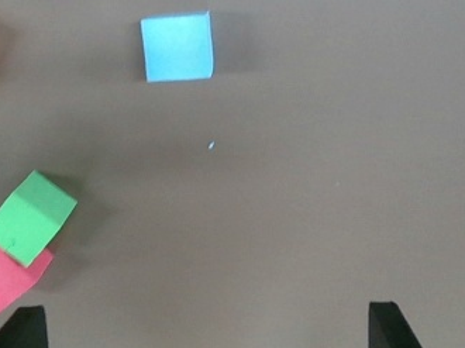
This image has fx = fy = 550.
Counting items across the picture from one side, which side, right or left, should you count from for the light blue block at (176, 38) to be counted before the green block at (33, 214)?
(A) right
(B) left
A
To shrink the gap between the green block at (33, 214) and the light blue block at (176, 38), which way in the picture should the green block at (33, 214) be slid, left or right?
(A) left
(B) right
B
